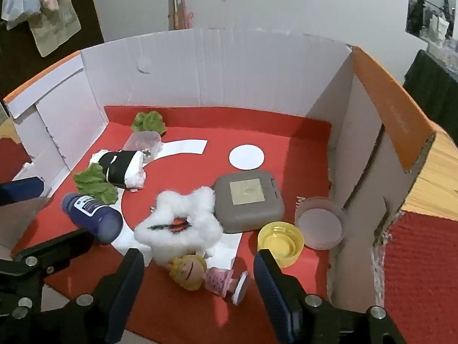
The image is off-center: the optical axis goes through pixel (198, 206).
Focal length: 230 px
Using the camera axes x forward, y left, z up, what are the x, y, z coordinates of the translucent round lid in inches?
(5.9, -3.5, -0.9)
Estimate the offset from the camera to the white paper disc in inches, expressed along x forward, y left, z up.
(8.3, -1.8, 1.4)
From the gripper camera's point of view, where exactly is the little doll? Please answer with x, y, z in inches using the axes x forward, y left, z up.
(5.3, -0.2, -1.9)
